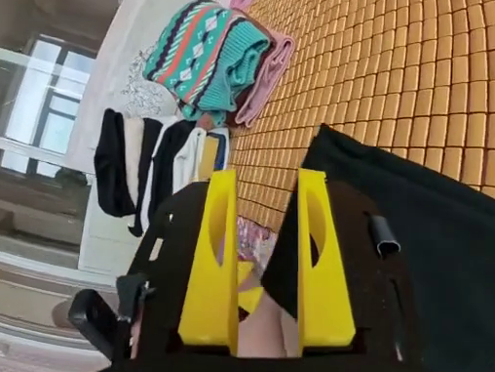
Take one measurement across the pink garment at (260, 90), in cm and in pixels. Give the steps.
Physical size ≈ 26.5 cm
Opposite edges: (247, 126), (282, 35)
Size in pixels = sqrt((282 - 247)^2 + (126 - 35)^2) = 97 px
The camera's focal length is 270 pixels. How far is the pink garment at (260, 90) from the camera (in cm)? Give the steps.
Distance = focal length * physical size / size in pixels = 270 * 26.5 / 97 = 73.8 cm
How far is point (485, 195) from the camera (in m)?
0.231
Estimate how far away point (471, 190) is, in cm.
24.5
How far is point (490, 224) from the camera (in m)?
0.220
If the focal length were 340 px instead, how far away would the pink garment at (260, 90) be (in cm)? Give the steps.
Distance = focal length * physical size / size in pixels = 340 * 26.5 / 97 = 92.9 cm
